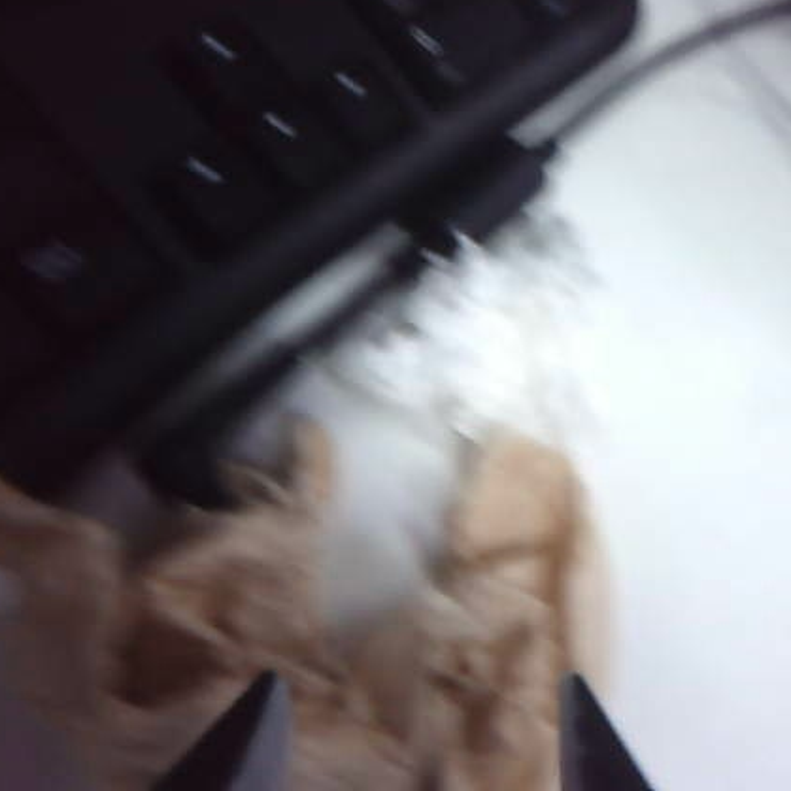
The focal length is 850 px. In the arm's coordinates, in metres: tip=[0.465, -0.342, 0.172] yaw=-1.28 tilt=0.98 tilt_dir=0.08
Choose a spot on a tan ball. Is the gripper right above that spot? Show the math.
Tan ball: pixel (454, 623)
Spot straight below the gripper: (343, 703)
Gap right in the image ≈ 0.019 m
Gap up in the image ≈ 0.014 m
Image right, in the arm's axes = (cos(yaw), sin(yaw)) = (cos(-1.28), sin(-1.28)) = (0.287, -0.958)
Image up, in the arm's axes = (-sin(yaw), cos(yaw)) = (0.958, 0.287)
Move = gap right · image right + gap up · image up = 0.019 · (0.287, -0.958) + 0.014 · (0.958, 0.287) = (0.019, -0.014) m
Goal = tip + move = (0.465, -0.342) + (0.019, -0.014) = (0.484, -0.356) m
Length of the move = √(0.019² + (-0.014)²) = 0.024 m
Lined up (within 0.02 m)? 0.024 ≥ 0.02, so no
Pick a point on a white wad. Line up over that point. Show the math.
White wad: pixel (480, 319)
Spot straight below the gripper: (343, 703)
Gap right in the image ≈ 0.018 m
Gap up in the image ≈ 0.071 m
Image right, in the arm's axes = (cos(yaw), sin(yaw)) = (cos(-1.28), sin(-1.28)) = (0.287, -0.958)
Image up, in the arm's axes = (-sin(yaw), cos(yaw)) = (0.958, 0.287)
Move = gap right · image right + gap up · image up = 0.018 · (0.287, -0.958) + 0.071 · (0.958, 0.287) = (0.073, 0.003) m
Goal = tip + move = (0.465, -0.342) + (0.073, 0.003) = (0.538, -0.339) m
Length of the move = √(0.073² + 0.003²) = 0.073 m
Lined up to begin with (within 0.02 m)? 0.073 ≥ 0.02, so no
